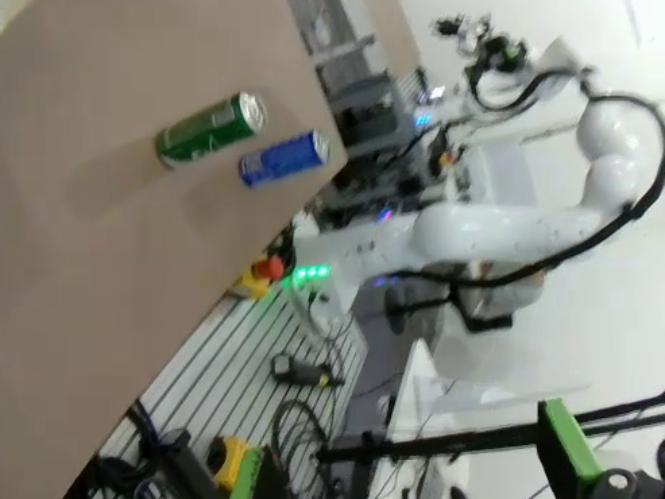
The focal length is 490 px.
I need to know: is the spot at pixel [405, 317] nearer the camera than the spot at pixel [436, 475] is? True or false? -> False.
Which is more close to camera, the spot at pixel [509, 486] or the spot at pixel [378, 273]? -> The spot at pixel [378, 273].
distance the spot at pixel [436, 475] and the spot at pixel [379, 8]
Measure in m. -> 2.43m.
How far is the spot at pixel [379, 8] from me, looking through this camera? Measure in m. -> 2.58m.
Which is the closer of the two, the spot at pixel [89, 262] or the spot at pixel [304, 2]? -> The spot at pixel [89, 262].
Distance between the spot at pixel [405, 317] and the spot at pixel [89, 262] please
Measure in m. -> 3.58m.
